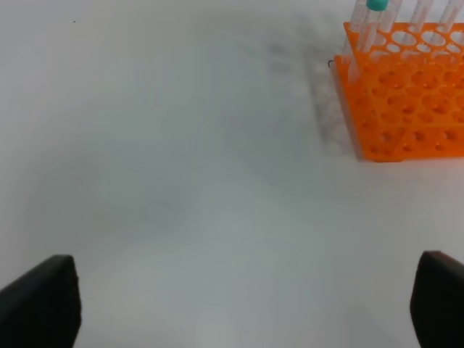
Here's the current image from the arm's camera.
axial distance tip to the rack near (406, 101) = 7 inches
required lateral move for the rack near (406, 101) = Right
